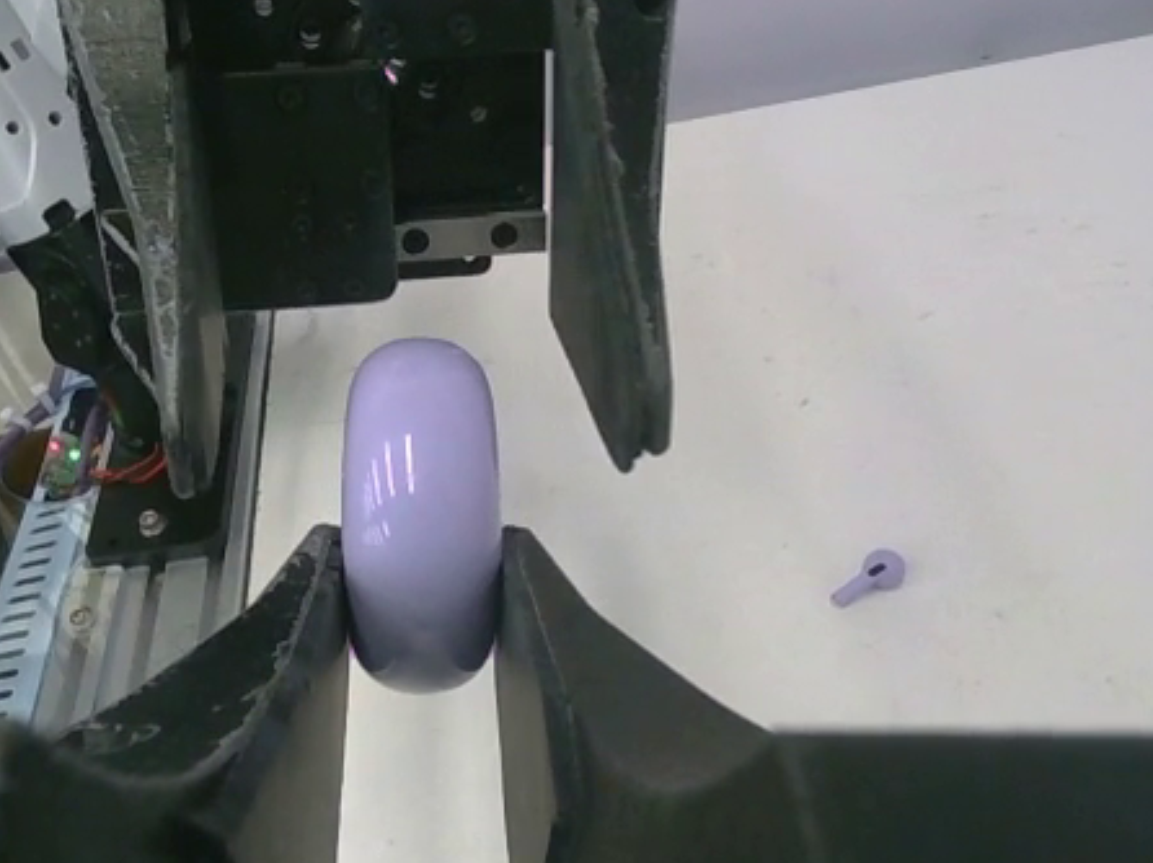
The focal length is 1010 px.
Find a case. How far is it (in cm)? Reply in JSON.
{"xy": [422, 499], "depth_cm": 12.1}
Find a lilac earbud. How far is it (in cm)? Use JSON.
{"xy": [867, 580], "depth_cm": 39.7}
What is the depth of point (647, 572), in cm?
42.8
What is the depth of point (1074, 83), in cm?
64.0
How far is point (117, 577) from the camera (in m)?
0.49
